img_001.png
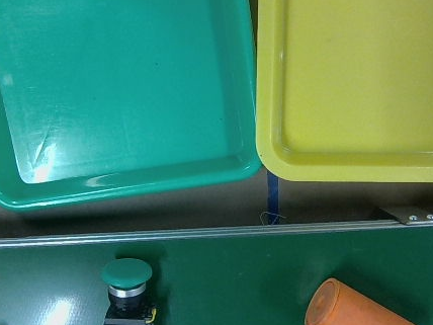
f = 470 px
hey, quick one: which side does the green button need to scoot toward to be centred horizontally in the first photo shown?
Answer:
right
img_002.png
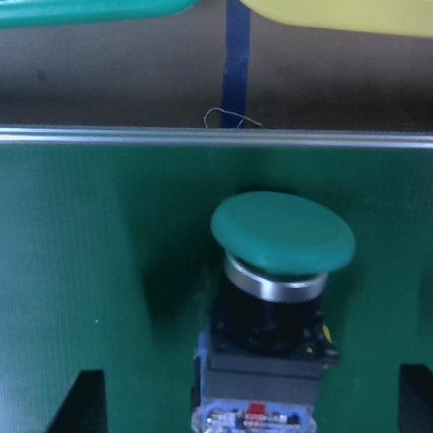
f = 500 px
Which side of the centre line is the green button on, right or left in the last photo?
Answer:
right
